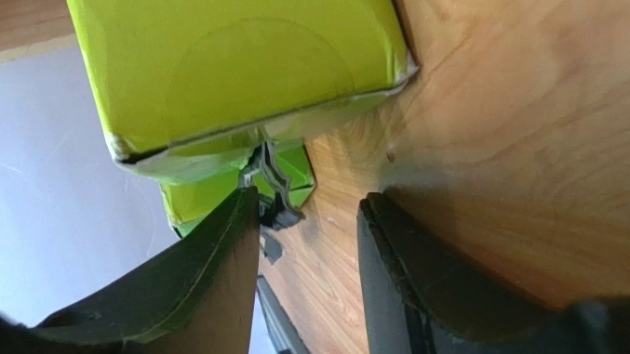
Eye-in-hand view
depth of the spot at (433,55) (inches): 4
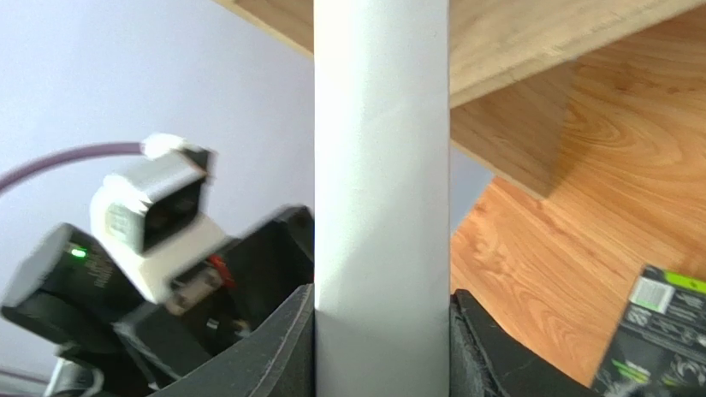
depth of the spot at (430,146) (inches): 5
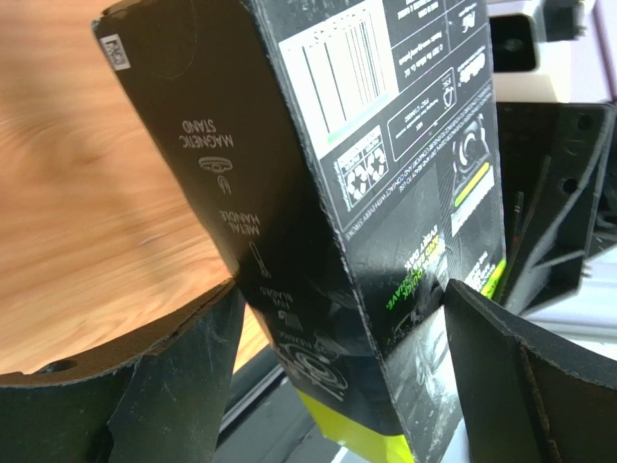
depth of the spot at (499,290) (inches): 7
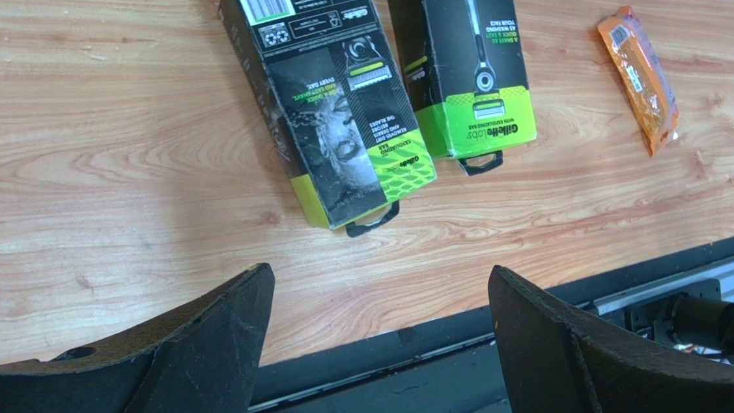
depth of the spot at (371,156) (inches): 12
